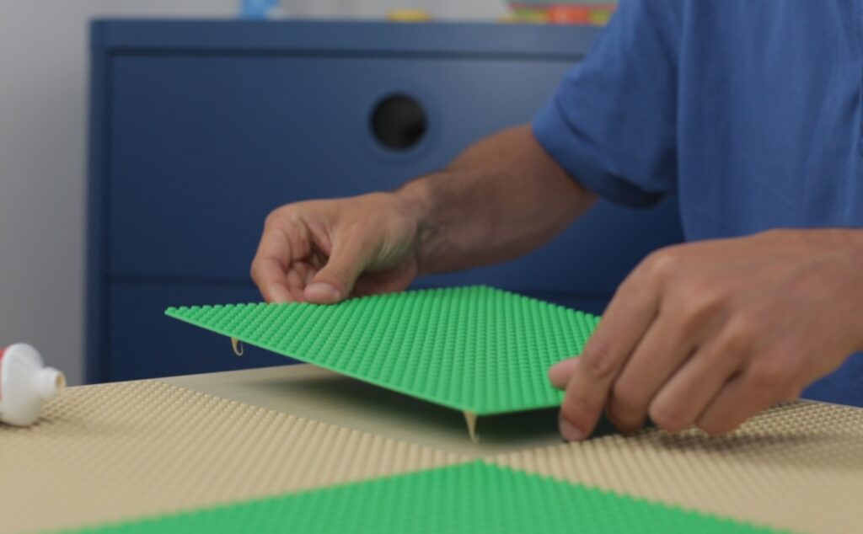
(1) What's the range from the camera to the blue dresser @ x=297, y=146? (Unit: centimeters) No need to be exact.
Solution: 199 cm
(2) Please compare the green baseplate @ x=420, y=341 and the dresser drawer @ x=281, y=141 and say which is nearer to the camera.
Solution: the green baseplate
(3) Roughly how far is the blue dresser @ x=297, y=146 from the dresser drawer @ x=281, y=141 in the actual scene? (Unit: centimeters) No need to be exact.
Solution: 2 cm
